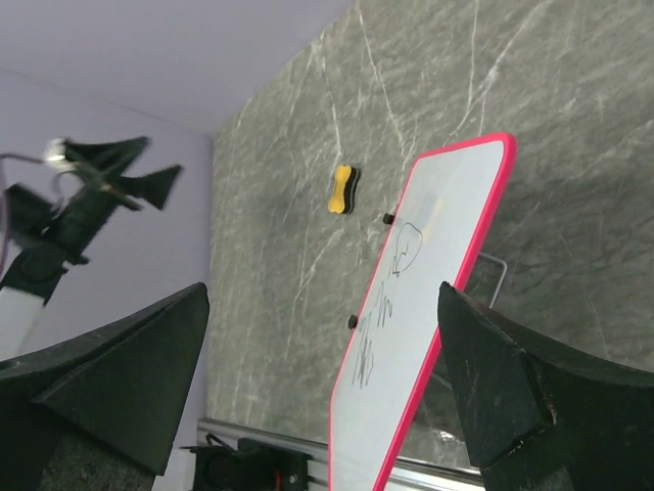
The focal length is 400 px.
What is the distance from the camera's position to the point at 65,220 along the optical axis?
22.36 inches

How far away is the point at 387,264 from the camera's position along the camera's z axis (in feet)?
1.521

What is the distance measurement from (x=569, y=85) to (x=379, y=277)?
0.284 m

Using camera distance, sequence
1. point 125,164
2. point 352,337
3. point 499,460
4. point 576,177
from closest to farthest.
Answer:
point 499,460 < point 576,177 < point 352,337 < point 125,164

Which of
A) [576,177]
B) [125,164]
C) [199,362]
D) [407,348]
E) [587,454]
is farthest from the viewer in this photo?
[199,362]

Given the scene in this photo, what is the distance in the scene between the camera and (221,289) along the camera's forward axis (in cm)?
90.8

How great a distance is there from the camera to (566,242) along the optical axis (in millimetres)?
383

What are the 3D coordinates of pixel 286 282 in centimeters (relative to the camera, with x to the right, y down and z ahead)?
(-8.7, 7.0, 72.0)

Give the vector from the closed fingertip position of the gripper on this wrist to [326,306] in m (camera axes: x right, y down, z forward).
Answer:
(-0.009, 0.080, 0.481)

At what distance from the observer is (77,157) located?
0.586 meters

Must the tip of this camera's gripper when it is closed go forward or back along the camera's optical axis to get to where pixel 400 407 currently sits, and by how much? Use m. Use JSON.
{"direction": "forward", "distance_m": 0.127}

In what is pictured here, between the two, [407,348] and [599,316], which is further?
[599,316]

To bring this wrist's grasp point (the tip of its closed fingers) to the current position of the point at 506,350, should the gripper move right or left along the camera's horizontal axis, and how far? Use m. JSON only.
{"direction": "right", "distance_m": 0.043}

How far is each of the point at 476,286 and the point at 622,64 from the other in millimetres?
251

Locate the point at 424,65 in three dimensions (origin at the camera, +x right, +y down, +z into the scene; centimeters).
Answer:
(12.1, -24.2, 54.5)

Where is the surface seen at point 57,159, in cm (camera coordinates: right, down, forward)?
(-40.6, -12.3, 58.1)

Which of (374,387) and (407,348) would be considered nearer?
(407,348)

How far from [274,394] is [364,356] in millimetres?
335

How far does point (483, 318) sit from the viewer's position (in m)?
0.106

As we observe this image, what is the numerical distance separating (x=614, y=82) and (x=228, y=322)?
0.765 m

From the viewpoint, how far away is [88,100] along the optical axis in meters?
0.902

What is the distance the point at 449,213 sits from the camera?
308mm

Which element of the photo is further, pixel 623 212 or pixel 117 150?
pixel 117 150

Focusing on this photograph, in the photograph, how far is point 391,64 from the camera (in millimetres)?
592

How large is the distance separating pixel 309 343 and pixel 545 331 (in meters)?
0.368

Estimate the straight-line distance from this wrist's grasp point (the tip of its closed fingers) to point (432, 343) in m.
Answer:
0.134

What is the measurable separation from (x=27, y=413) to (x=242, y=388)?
2.552ft
